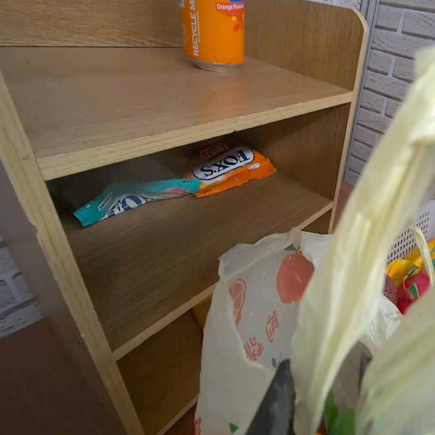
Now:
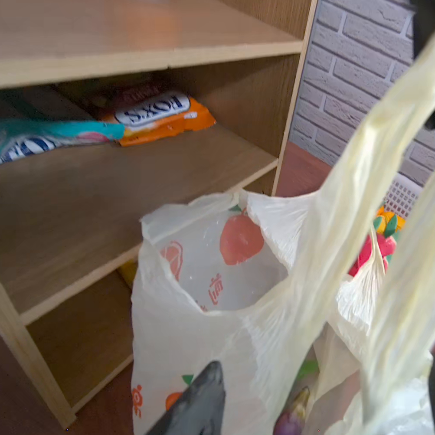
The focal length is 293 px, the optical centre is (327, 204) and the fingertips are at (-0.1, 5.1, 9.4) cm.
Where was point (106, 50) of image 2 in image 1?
[186, 124]
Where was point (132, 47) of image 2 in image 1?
[207, 119]
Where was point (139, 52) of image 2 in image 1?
[212, 122]
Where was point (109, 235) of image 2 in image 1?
[184, 279]
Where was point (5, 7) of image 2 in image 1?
[117, 100]
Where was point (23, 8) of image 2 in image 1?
[129, 98]
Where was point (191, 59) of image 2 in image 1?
[253, 122]
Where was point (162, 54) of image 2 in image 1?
[229, 122]
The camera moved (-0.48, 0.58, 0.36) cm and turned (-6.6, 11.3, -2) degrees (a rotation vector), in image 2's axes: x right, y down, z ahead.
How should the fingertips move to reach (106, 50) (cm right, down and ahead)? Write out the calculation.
Match in image 1: (186, 124)
Lens distortion: small, but non-square pixels can throw off triangulation
Estimated depth ~ 16.8 cm
Right of the camera ~ -12.7 cm
Down from the camera ~ -8.3 cm
Offset = (right, down, depth) - fingertips = (-12.7, -8.3, 16.8) - (-0.1, 5.1, 9.4) = (-12.6, -13.4, 7.4) cm
Would the fingertips close on that exact spot? no
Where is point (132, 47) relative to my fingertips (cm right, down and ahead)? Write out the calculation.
Match in image 1: (207, 119)
Lens distortion: small, but non-square pixels can throw off triangulation
Estimated depth ~ 18.1 cm
Right of the camera ~ -12.1 cm
Down from the camera ~ -9.1 cm
Offset = (right, down, depth) - fingertips = (-12.1, -9.1, 18.1) - (-0.1, 5.1, 9.4) = (-12.0, -14.2, 8.7) cm
Would the fingertips close on that exact spot? no
